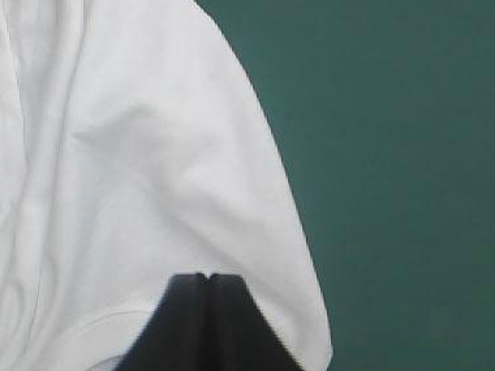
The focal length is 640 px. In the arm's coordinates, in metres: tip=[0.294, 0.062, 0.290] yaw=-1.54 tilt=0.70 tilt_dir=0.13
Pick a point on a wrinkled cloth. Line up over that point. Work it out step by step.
Wrinkled cloth: pixel (65, 149)
Where the gripper would land: (230, 352)
Error right in the image ≈ -0.091 m
Error up in the image ≈ 0.105 m
Image right, in the arm's axes = (cos(yaw), sin(yaw)) = (cos(-1.54), sin(-1.54)) = (0.031, -1.000)
Image up, in the arm's axes = (-sin(yaw), cos(yaw)) = (1.000, 0.031)
Move = error right * image right + error up * image up = -0.091 * (0.031, -1.000) + 0.105 * (1.000, 0.031) = (0.102, 0.094) m
Target = tip + move = (0.294, 0.062) + (0.102, 0.094) = (0.396, 0.156) m
Distance to move = sqrt(0.102^2 + 0.094^2) = 0.139 m
Lined up to begin with (within 0.02 m)? 0.139 >= 0.02, so no
